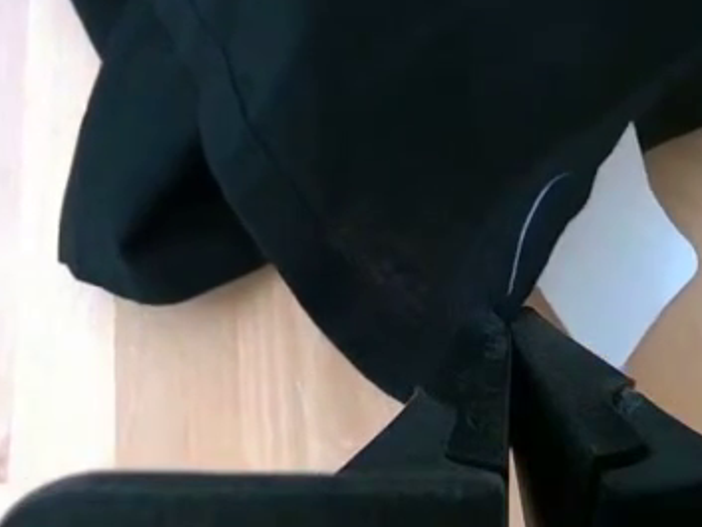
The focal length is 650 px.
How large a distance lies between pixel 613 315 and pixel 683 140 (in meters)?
0.049

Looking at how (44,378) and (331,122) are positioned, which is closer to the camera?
(331,122)

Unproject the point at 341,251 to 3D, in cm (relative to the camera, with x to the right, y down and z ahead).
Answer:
(-0.2, -0.3, 17.4)

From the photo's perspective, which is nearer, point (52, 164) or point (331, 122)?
point (331, 122)

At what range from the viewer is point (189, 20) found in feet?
0.665

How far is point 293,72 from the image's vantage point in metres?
0.176

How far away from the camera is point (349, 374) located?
0.614 ft

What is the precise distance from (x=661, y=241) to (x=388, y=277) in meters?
0.069

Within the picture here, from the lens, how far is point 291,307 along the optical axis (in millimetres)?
200

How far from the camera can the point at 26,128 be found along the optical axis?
0.881 feet

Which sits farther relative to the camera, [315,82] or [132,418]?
[132,418]

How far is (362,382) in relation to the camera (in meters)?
0.185

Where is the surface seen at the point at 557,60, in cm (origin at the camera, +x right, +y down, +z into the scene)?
(5.3, -5.2, 15.8)

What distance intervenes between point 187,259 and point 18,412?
9.2 centimetres

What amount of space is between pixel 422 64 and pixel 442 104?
13mm

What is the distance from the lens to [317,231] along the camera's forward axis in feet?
0.576

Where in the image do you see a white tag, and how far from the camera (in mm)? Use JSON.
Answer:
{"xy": [617, 261], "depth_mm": 148}

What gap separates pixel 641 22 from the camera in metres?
0.152
